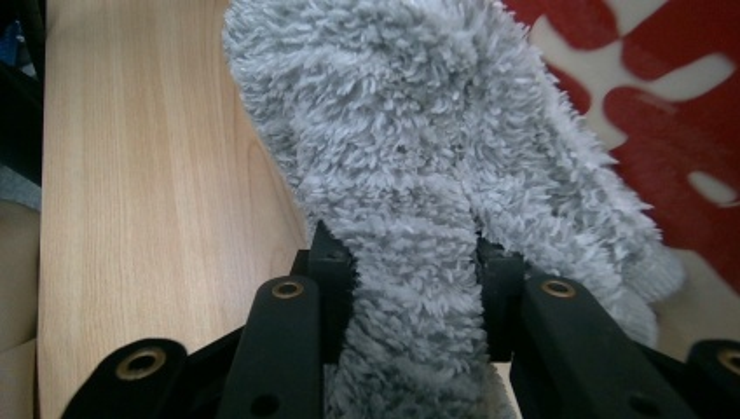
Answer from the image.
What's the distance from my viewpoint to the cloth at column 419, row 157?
3.1 inches from the camera.
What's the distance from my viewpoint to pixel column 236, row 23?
3.3 inches from the camera.
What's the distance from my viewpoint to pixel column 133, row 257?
7.4 inches from the camera.
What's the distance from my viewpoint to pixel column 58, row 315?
7.3 inches from the camera.
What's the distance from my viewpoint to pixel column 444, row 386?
2.9 inches from the camera.
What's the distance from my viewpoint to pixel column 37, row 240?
8.0 inches from the camera.
